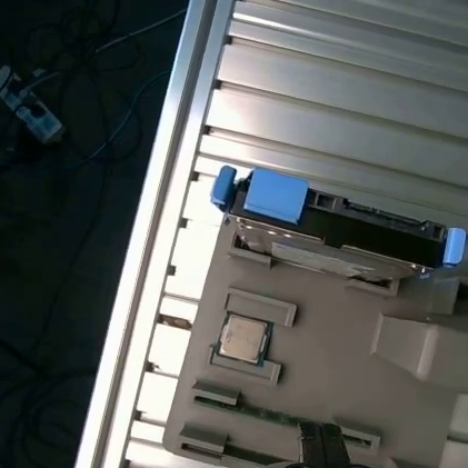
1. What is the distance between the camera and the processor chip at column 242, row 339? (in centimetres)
33.9
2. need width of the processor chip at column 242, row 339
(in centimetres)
3.5
